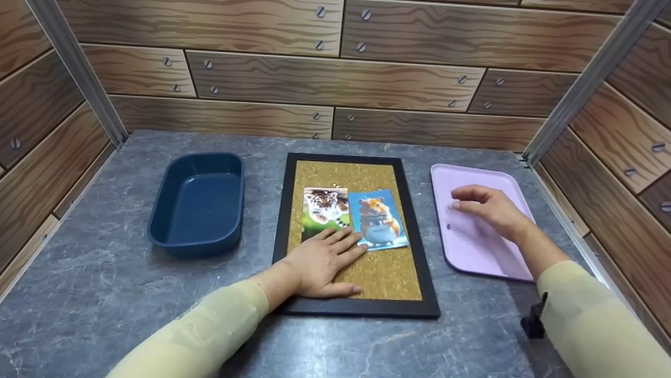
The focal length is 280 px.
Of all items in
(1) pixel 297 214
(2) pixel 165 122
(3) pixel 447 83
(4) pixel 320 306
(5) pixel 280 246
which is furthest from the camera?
(2) pixel 165 122

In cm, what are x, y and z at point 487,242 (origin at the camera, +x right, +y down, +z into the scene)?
(34.9, 12.9, 61.1)

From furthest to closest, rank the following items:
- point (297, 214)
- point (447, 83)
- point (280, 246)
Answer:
point (447, 83), point (297, 214), point (280, 246)

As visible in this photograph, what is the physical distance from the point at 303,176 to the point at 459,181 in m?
0.395

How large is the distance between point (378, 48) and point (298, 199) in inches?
15.22

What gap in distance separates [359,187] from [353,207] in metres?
0.066

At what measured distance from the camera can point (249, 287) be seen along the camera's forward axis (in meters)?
0.409

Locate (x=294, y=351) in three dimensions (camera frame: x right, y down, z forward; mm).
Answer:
(-48, 269, 455)

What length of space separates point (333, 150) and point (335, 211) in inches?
8.57

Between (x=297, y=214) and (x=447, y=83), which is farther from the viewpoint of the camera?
(x=447, y=83)

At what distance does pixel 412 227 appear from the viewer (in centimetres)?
61.1

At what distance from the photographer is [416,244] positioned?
1.918 feet

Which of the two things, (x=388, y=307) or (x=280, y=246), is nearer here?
(x=388, y=307)

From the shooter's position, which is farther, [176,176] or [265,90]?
[265,90]

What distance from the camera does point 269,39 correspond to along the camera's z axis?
63.1 centimetres

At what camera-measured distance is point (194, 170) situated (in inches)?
25.69

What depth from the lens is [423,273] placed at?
53.9 cm

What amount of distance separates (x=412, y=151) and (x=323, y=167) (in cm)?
27.1

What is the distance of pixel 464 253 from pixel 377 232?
0.183 m

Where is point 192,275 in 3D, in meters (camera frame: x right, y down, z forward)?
(-0.246, 0.173, 0.530)

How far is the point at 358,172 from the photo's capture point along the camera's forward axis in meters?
0.718

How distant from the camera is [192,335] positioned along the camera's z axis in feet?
1.060

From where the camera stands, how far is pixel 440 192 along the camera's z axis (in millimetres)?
694
